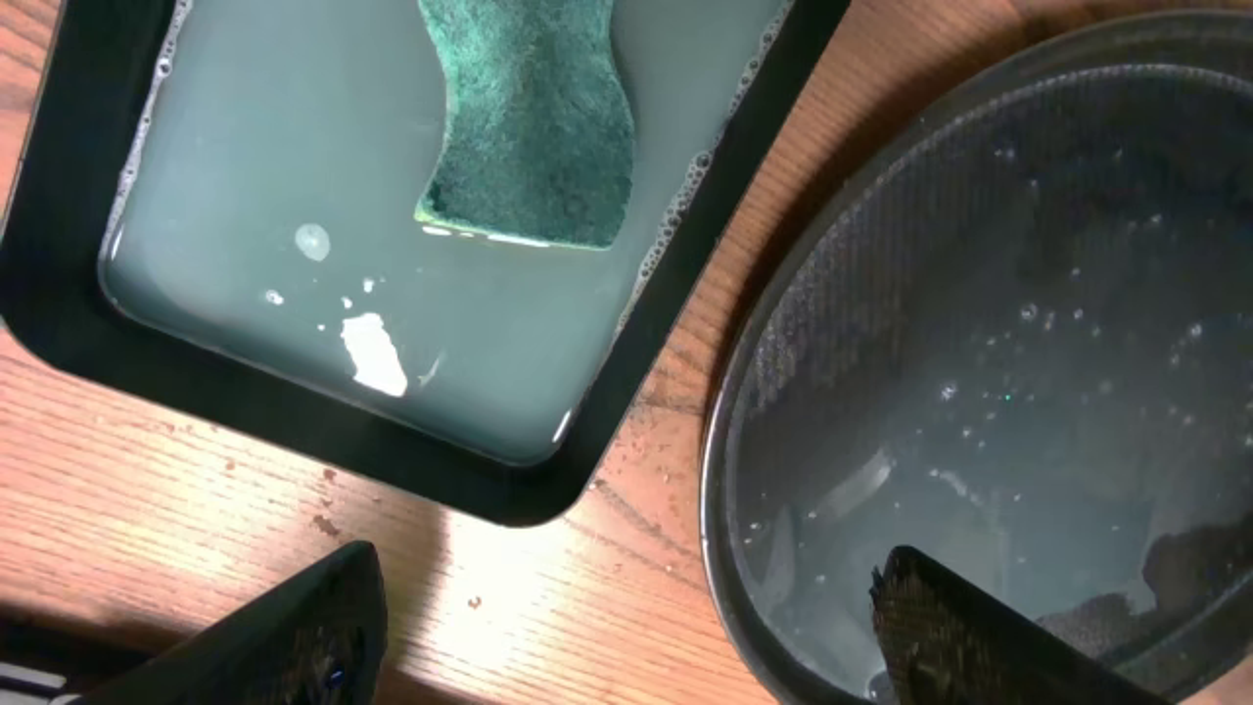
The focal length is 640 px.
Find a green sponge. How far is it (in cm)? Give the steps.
Location: (533, 173)
Endpoints: (447, 121), (633, 124)
Size in the image = sqrt((633 - 447)**2 + (124 - 121)**2) = 186 px
Physical size ~ 5.9 cm
Distance = focal length * physical size / size in the image = 640 * 5.9 / 186 = 20.3 cm
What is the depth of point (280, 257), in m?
0.22
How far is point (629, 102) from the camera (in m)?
0.22
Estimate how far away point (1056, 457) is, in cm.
30.0
